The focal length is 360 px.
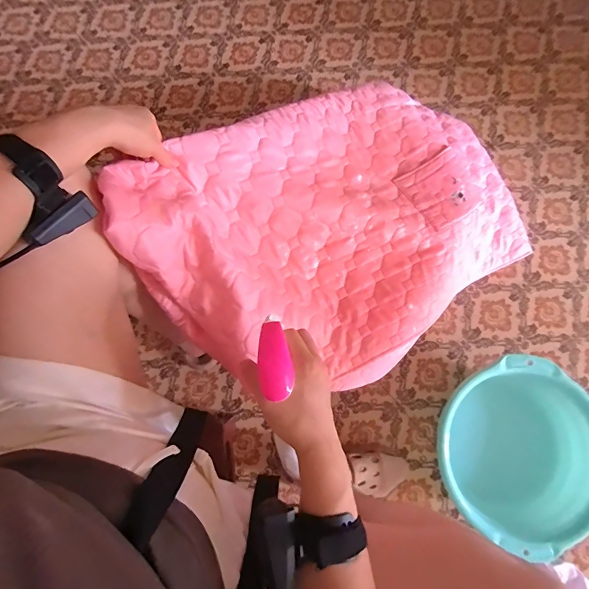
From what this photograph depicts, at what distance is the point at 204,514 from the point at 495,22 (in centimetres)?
49.9

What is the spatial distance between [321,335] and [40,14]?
3.753 feet

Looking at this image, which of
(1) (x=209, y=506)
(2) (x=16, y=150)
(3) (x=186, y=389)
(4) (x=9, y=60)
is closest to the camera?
(2) (x=16, y=150)

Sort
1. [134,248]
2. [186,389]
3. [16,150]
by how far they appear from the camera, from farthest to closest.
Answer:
1. [186,389]
2. [134,248]
3. [16,150]

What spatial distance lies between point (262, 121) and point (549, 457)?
0.815m

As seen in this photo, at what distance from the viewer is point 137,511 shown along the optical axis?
1.006 feet

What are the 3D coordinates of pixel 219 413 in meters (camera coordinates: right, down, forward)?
(-0.157, 0.248, 0.750)

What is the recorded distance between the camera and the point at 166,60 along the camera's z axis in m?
0.925

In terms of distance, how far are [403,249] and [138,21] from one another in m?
0.928

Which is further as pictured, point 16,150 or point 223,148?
point 223,148

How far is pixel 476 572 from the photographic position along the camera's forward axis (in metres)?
0.369

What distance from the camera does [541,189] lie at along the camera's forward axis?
2.872 ft

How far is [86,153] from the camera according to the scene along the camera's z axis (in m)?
0.378

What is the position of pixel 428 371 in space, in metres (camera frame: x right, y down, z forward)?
(0.289, 0.165, 0.777)

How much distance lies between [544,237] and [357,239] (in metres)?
0.526

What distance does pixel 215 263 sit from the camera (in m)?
0.491

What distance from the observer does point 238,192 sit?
1.793ft

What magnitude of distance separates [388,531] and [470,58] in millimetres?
485

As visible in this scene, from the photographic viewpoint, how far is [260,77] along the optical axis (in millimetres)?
920

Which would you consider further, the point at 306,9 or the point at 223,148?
the point at 306,9

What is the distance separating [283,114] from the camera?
62.1 centimetres

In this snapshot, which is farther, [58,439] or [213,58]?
[213,58]

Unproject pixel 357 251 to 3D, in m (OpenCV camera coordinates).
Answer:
(0.112, -0.076, 0.640)
